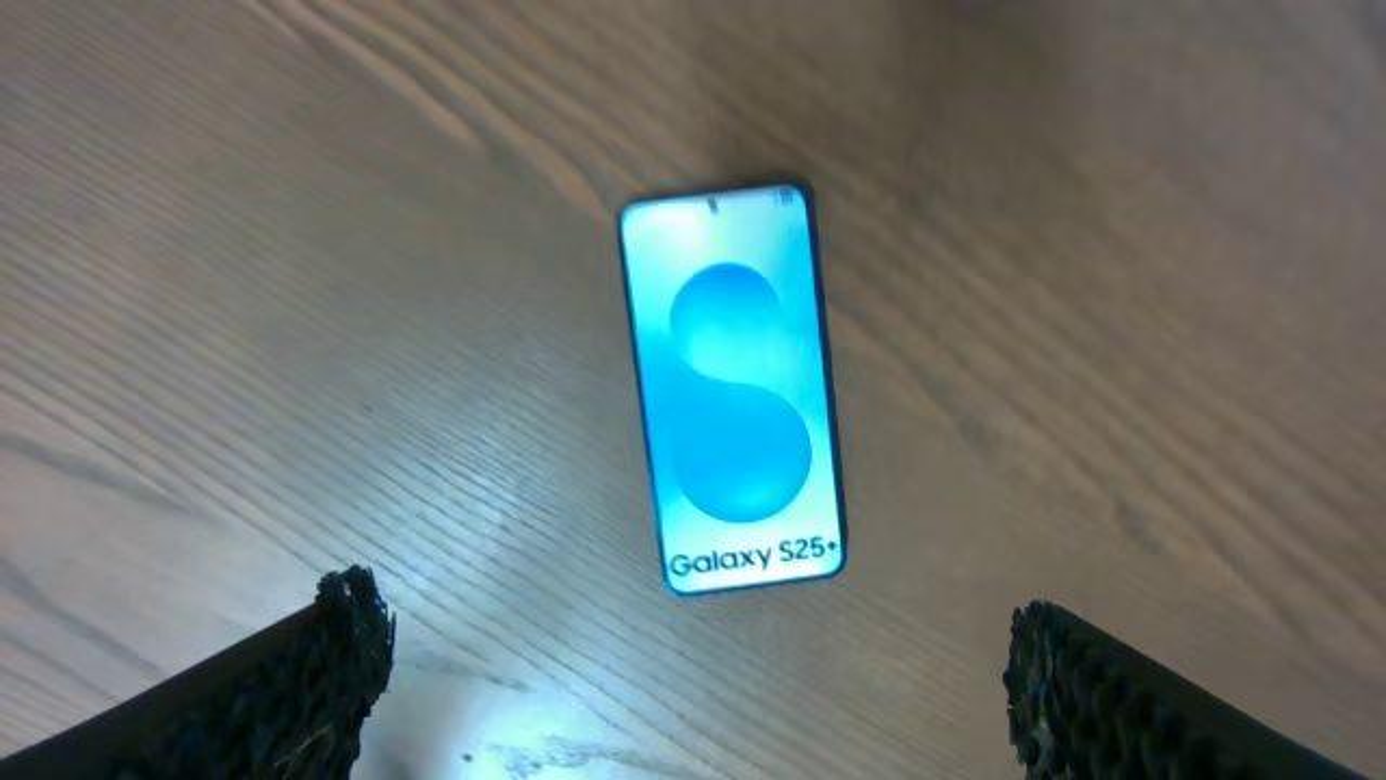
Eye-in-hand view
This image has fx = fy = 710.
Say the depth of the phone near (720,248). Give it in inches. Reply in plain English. The distance between the lens and the phone near (720,248) is 10.7 inches.
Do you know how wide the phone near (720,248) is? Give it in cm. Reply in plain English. The phone near (720,248) has a width of 7.4 centimeters.
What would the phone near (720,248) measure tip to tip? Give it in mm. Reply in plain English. In the real world, the longest dimension of the phone near (720,248) is about 156 millimeters.
